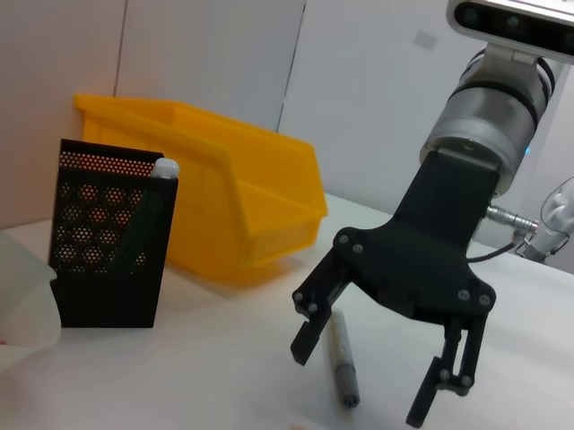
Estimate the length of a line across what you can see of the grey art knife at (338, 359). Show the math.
True size ≈ 1.5 cm
Edge pixels: (330, 361), (351, 357)
Size in the image = √((351 - 330)² + (361 - 357)²) = 21 px
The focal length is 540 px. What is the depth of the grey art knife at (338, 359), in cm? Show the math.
Distance = focal length × true size / size in the image = 540 × 1.5 / 21 = 38.6 cm
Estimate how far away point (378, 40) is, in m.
0.845
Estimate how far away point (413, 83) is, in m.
0.840
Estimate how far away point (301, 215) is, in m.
0.516
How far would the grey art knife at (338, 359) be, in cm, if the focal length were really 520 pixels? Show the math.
Distance = focal length × true size / size in the image = 520 × 1.5 / 21 = 37.1 cm
